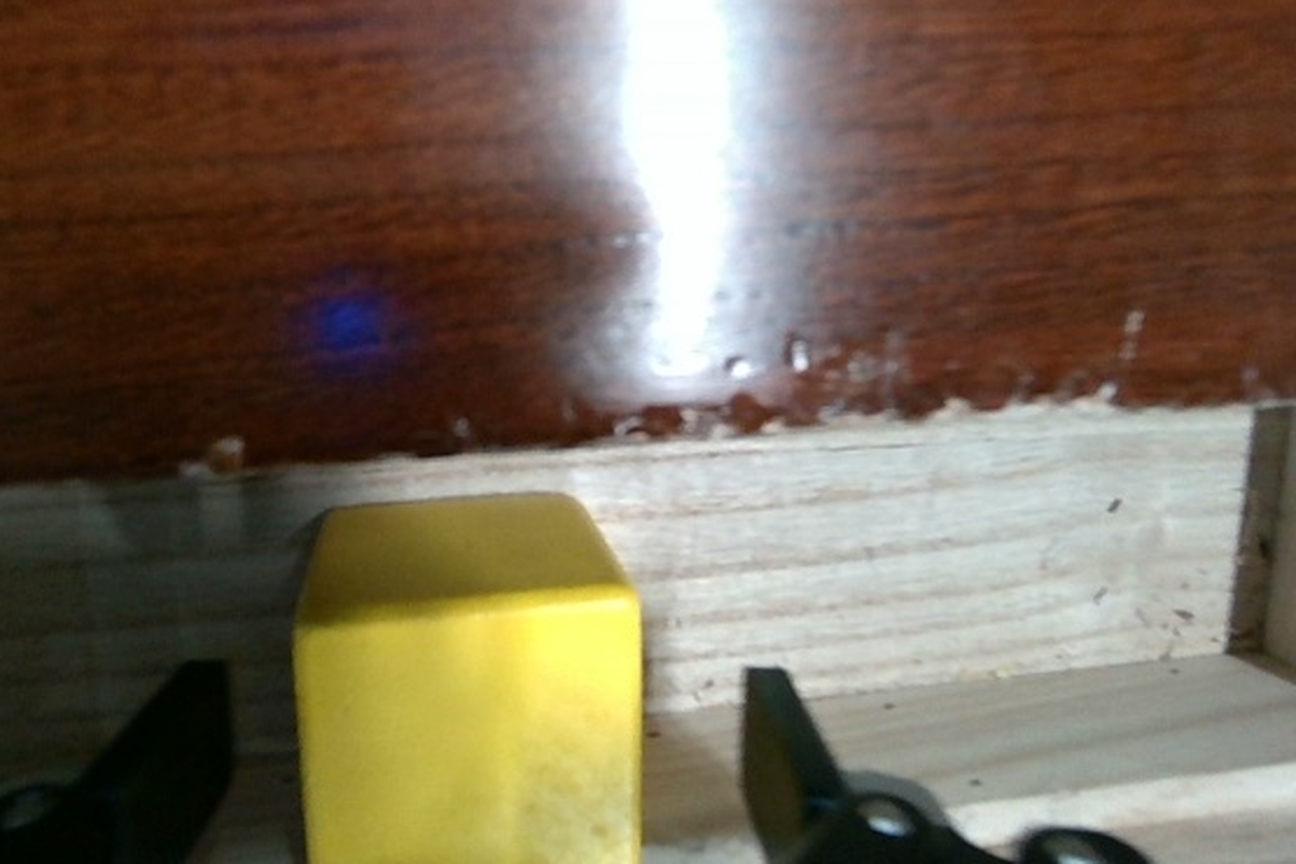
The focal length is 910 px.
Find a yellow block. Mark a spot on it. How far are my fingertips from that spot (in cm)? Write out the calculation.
Where the fingertips would meet: pixel (495, 692), depth ≈ 16.4 cm
Yellow block: pixel (468, 629), depth ≈ 12.1 cm
Ahead = object depth - fingertip depth = 12.1 - 16.4 = -4.3 cm
Right of the fingertips ≈ -0.1 cm
Down from the fingertips ≈ -2.4 cm
Straight-line distance = sqrt(ahead^2 + right^2 + down^2) = sqrt((-4.3)^2 + (-0.1)^2 + (-2.4)^2) = 4.9 cm
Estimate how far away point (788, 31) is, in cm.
8.6
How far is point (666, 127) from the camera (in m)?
0.09
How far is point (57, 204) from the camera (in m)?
0.08
